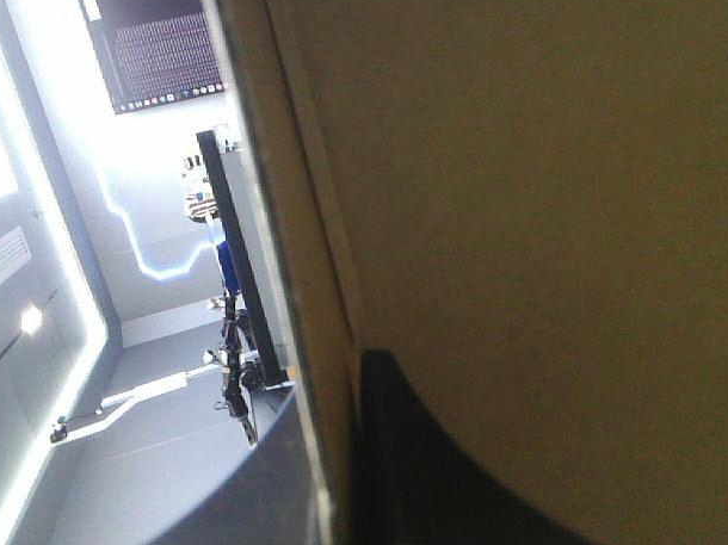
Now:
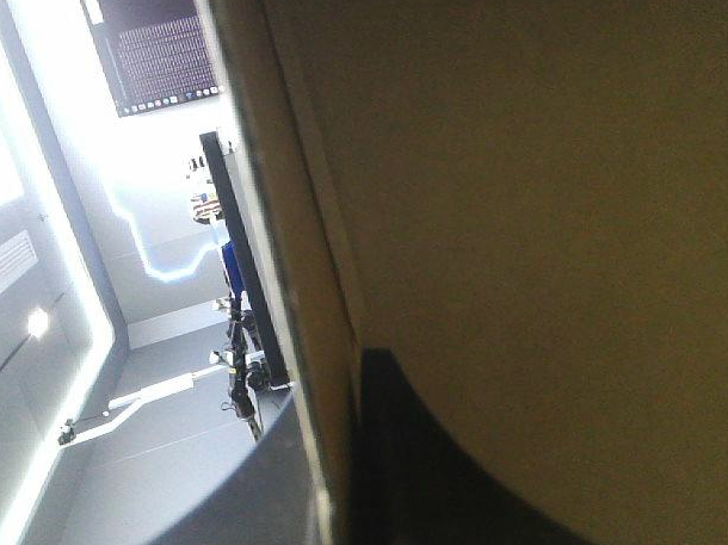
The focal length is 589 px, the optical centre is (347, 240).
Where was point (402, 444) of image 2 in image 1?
on the gripper
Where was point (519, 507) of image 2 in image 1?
on the gripper
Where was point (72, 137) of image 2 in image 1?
[68, 134]
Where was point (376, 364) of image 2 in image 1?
on the gripper
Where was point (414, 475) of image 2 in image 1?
on the gripper
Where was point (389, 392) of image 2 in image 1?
on the gripper
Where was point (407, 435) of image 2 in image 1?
on the gripper
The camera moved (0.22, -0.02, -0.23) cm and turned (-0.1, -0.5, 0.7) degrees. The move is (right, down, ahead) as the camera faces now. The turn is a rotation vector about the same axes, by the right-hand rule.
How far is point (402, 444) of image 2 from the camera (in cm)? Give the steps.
Same point in image 1: it moves with the camera, so can't triangulate
Depth ≈ 8.2 cm
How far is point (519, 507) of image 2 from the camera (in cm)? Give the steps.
Same point in image 1: it moves with the camera, so can't triangulate
Depth ≈ 6.5 cm
